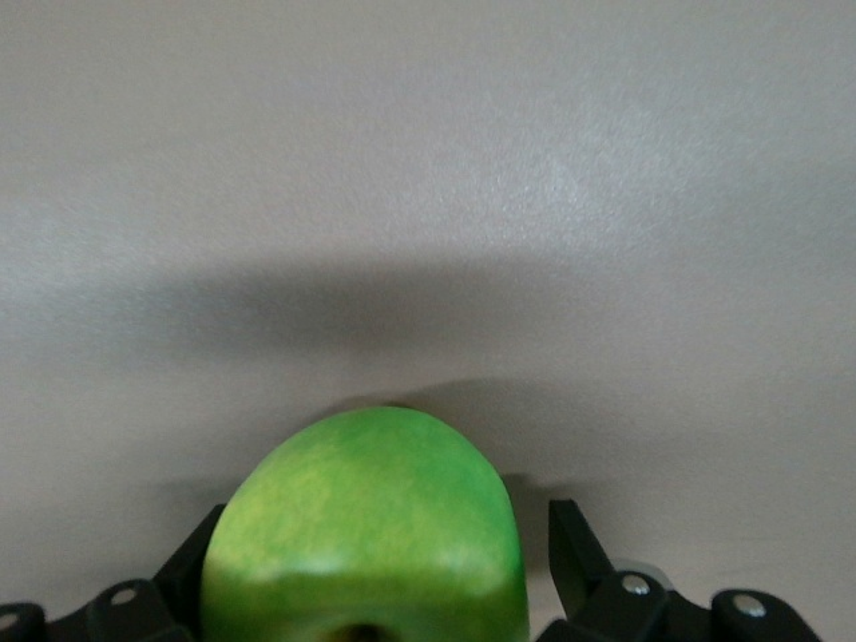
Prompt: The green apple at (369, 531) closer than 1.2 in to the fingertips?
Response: No.

